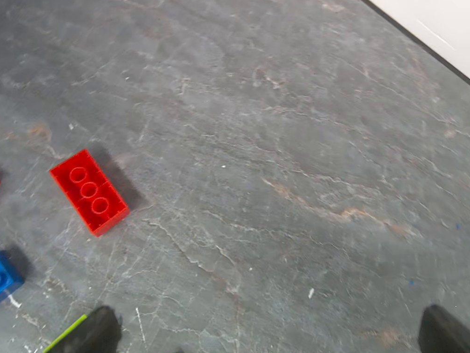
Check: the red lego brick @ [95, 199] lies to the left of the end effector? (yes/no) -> yes
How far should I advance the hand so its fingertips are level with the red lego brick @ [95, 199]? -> 6 in
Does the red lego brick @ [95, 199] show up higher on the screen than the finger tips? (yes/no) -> yes
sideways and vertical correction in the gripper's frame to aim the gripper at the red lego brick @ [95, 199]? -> 6 in to the left; 3 in down
